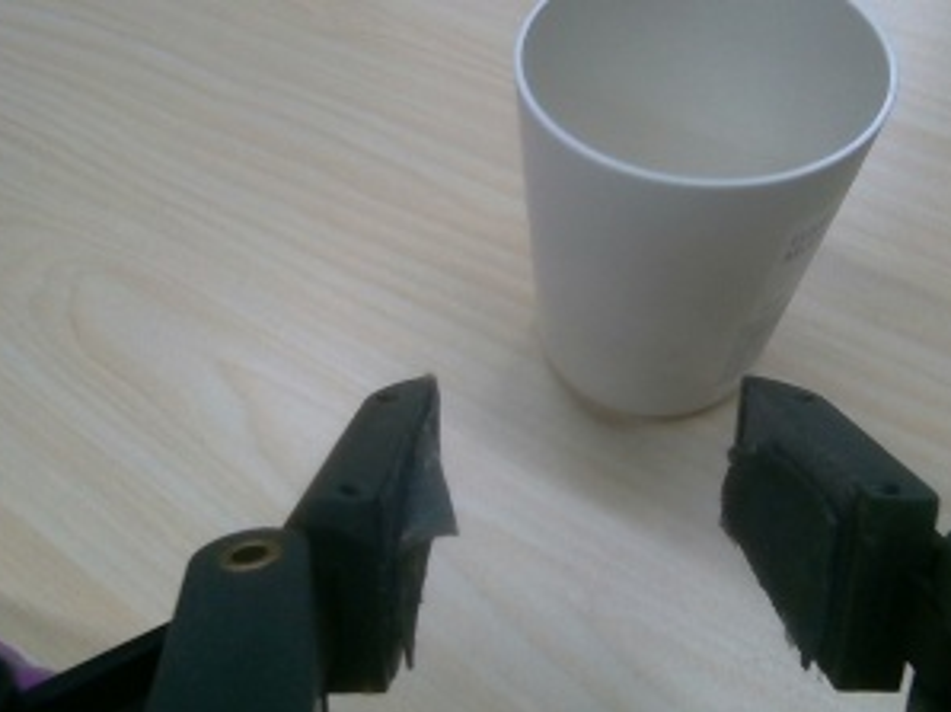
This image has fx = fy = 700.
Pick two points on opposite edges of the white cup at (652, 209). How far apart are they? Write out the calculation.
Physical size: about 6.5 cm
Edges: (528, 209), (837, 209)
Size in pixels = 837 - 528 = 309 px
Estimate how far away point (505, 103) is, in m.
0.282
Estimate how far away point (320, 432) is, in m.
0.211
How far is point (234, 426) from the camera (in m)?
0.213
